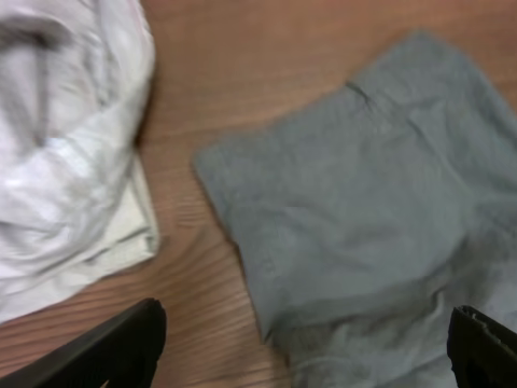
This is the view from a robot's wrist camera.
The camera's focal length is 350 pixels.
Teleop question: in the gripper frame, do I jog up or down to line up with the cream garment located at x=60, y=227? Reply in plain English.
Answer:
Shift down.
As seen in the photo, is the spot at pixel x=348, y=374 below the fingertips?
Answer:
Yes.
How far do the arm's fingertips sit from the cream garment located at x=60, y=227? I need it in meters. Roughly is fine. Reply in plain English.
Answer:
About 0.21 meters from the cream garment.
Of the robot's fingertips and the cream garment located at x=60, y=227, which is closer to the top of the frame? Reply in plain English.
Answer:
The cream garment located at x=60, y=227 is closer to the top edge than the robot's fingertips.
